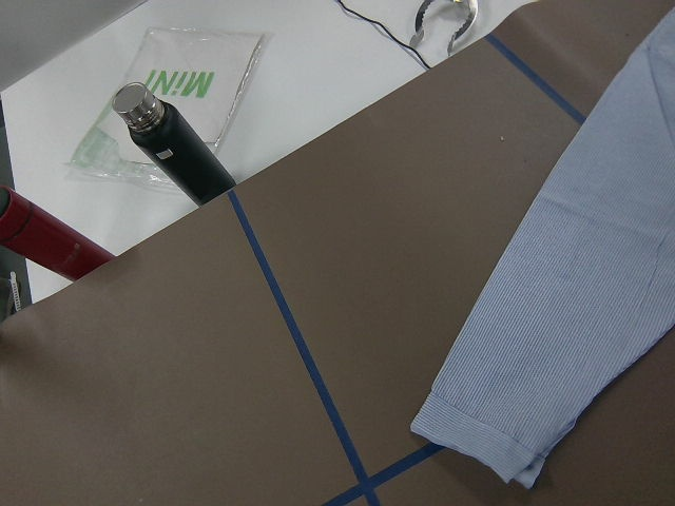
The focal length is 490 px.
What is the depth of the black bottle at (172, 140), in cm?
64.7
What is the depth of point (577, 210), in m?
0.517
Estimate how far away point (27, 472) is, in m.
0.556
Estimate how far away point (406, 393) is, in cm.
48.6
